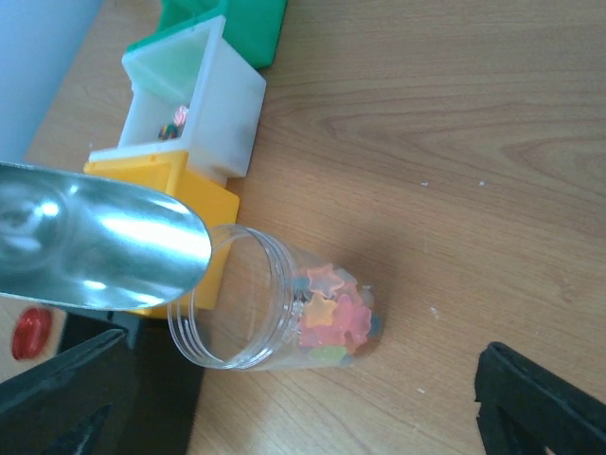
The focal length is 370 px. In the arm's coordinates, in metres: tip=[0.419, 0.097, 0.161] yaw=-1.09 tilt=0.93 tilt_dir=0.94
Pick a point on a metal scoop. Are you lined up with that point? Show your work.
Metal scoop: pixel (89, 242)
Going straight down, the gripper lands at: (440, 363)
Error right in the picture ≈ -0.114 m
Error up in the picture ≈ 0.049 m
Picture right, in the arm's axes = (cos(yaw), sin(yaw)) = (cos(-1.09), sin(-1.09)) = (0.462, -0.887)
Picture up, in the arm's axes = (-sin(yaw), cos(yaw)) = (0.887, 0.462)
Move = error right × picture right + error up × picture up = -0.114 × (0.462, -0.887) + 0.049 × (0.887, 0.462) = (-0.009, 0.124) m
New position = tip + move = (0.419, 0.097) + (-0.009, 0.124) = (0.410, 0.221) m
Distance to move = √((-0.009)² + 0.124²) = 0.124 m
Lined up (within 0.02 m)? 0.124 ≥ 0.02, so no
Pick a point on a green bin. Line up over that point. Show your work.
Green bin: pixel (253, 21)
Going straight down, the gripper lands at: (440, 363)
Error right in the picture ≈ -0.122 m
Error up in the picture ≈ 0.292 m
Picture right, in the arm's axes = (cos(yaw), sin(yaw)) = (cos(-1.09), sin(-1.09)) = (0.462, -0.887)
Picture up, in the arm's axes = (-sin(yaw), cos(yaw)) = (0.887, 0.462)
Move = error right × picture right + error up × picture up = -0.122 × (0.462, -0.887) + 0.292 × (0.887, 0.462) = (0.203, 0.243) m
New position = tip + move = (0.419, 0.097) + (0.203, 0.243) = (0.622, 0.340) m
Distance to move = √(0.203² + 0.243²) = 0.317 m
Lined up before the move (within 0.02 m)? 0.317 ≥ 0.02, so no
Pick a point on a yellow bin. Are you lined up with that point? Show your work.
Yellow bin: pixel (165, 172)
Going straight down, the gripper lands at: (440, 363)
Error right in the picture ≈ -0.169 m
Error up in the picture ≈ 0.133 m
Picture right, in the arm's axes = (cos(yaw), sin(yaw)) = (cos(-1.09), sin(-1.09)) = (0.462, -0.887)
Picture up, in the arm's axes = (-sin(yaw), cos(yaw)) = (0.887, 0.462)
Move = error right × picture right + error up × picture up = -0.169 × (0.462, -0.887) + 0.133 × (0.887, 0.462) = (0.040, 0.211) m
New position = tip + move = (0.419, 0.097) + (0.040, 0.211) = (0.459, 0.308) m
Distance to move = √(0.040² + 0.211²) = 0.215 m
Lined up (within 0.02 m)? 0.215 ≥ 0.02, so no
